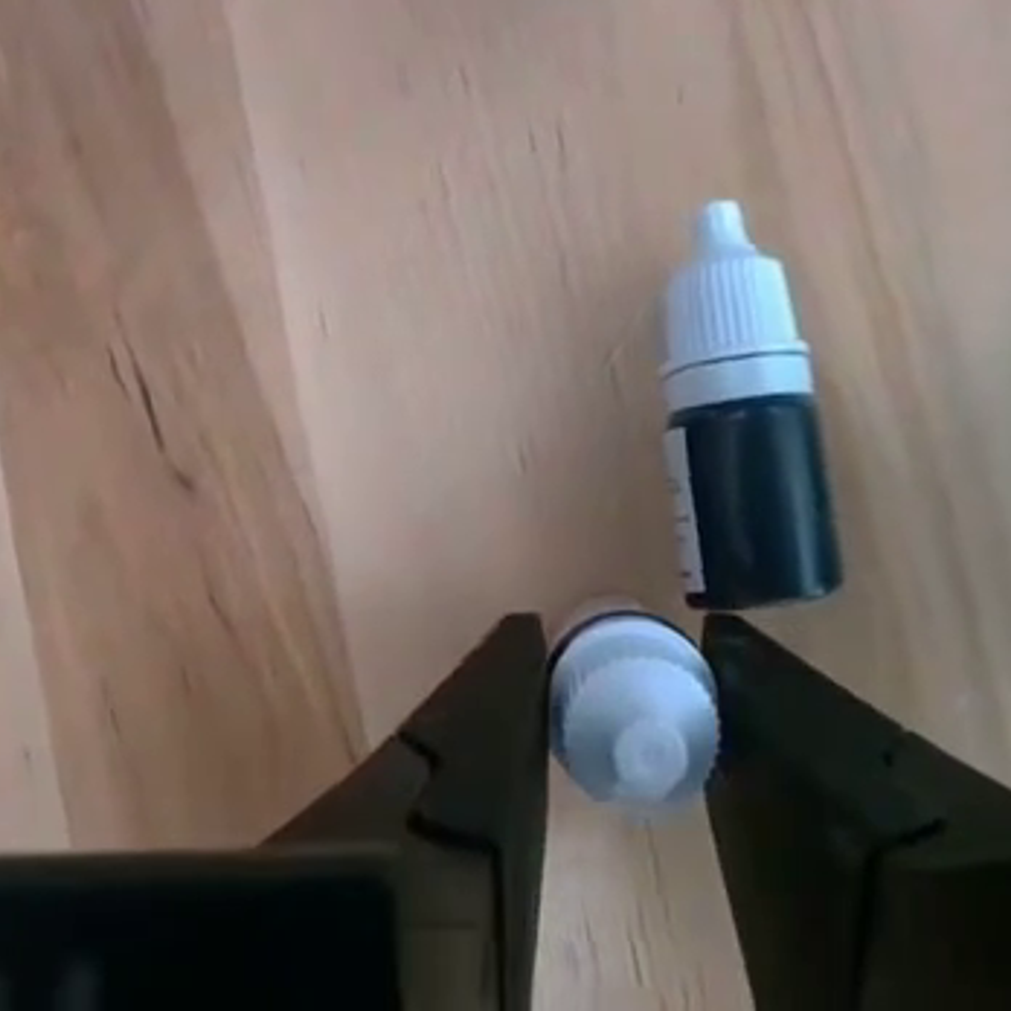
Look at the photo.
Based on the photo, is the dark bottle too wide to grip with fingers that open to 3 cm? No
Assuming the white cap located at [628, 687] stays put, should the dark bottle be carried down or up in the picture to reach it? down
